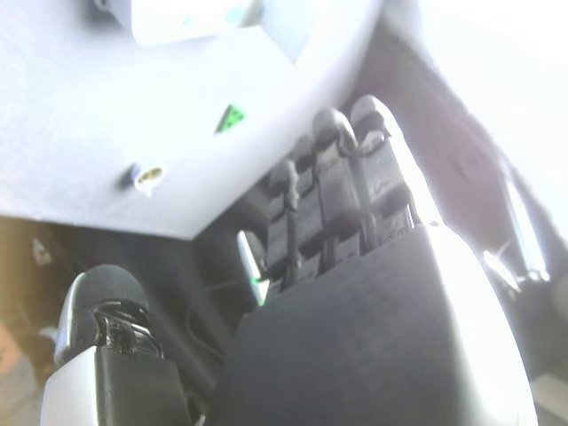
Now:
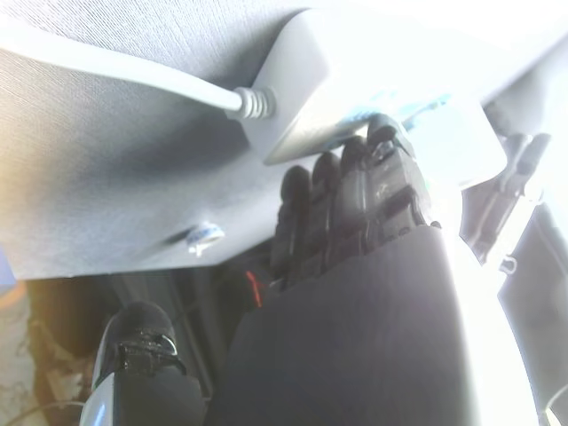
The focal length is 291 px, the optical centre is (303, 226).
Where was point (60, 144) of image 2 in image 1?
out of view
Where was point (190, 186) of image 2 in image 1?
[105, 101]
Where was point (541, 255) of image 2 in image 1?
[463, 140]
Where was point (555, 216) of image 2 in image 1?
[465, 103]
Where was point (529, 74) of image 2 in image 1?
out of view
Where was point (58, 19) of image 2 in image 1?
out of view
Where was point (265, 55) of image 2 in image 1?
out of view
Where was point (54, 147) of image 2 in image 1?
out of view
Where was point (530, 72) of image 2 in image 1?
out of view
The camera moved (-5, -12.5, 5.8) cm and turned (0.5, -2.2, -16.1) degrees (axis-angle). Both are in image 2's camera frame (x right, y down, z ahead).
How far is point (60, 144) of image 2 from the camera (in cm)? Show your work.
In image 1: out of view, so can't triangulate
Depth ≈ 10.9 cm
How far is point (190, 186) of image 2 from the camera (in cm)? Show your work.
In image 1: (105, 101)
Lens distortion: small
Corrected for the turn = (105, 101) rotated by (-0.5, 2.2, 16.1) degrees = (162, 60)
Disparity in y = 60 - 186 = -126 px
Pixels from centre = 60 - 226 = -166 px
Depth = (focal length × move down - pixels from centre × move ahead) / disparity = (291 × (-12.5) - (-166) × 5.8) / (-126) = (-3637.5 - (-962.8)) / (-126) = -2674.7 / (-126) = 21.2 cm
